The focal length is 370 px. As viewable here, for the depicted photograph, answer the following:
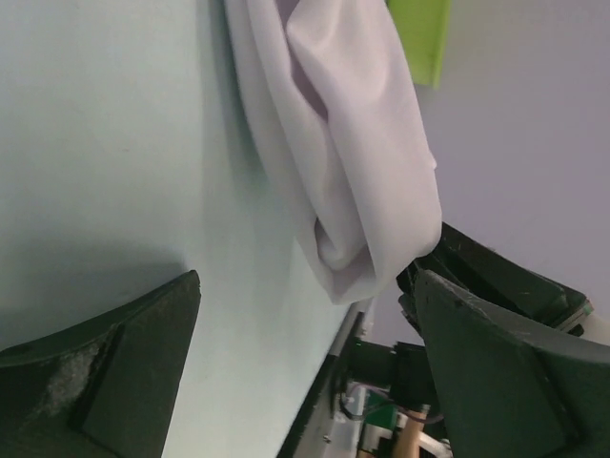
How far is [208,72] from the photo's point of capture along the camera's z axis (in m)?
0.143

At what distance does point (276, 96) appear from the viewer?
14.7 centimetres

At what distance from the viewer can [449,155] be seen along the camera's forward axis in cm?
75.6

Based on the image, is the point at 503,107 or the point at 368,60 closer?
the point at 368,60

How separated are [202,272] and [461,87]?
28.32 inches

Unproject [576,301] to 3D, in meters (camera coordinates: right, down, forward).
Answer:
(0.138, 0.035, 0.190)

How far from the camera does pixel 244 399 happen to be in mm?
224

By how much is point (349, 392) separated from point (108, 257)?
0.568 m

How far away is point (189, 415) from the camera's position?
165 mm

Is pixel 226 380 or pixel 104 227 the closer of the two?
pixel 104 227

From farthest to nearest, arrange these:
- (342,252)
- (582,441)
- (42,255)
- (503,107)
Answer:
(503,107), (342,252), (42,255), (582,441)

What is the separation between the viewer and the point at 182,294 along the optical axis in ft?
0.426

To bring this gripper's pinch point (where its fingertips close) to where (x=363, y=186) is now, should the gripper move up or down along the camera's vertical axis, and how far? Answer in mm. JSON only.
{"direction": "up", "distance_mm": 37}

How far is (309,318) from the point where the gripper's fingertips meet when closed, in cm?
20.2

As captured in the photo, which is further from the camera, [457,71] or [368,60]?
[457,71]

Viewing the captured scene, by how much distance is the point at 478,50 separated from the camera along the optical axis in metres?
0.693

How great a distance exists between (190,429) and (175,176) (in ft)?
0.376

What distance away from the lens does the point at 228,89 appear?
158 millimetres

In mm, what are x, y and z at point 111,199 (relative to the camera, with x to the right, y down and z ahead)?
(-57, -9, 107)

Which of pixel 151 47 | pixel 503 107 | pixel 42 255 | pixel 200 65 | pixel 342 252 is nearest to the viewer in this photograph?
pixel 42 255

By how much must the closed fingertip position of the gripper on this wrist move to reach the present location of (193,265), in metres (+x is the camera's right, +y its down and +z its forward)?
(-0.045, -0.004, 0.003)

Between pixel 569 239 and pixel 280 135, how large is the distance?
0.763m

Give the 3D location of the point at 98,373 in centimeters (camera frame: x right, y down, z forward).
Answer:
(-4.5, 3.0, 7.9)

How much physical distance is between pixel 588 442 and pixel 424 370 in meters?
0.500

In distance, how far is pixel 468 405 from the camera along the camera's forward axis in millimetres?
98

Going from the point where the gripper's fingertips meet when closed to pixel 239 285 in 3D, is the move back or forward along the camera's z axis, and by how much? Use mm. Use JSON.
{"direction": "forward", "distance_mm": 46}

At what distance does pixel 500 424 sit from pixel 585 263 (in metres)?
0.807
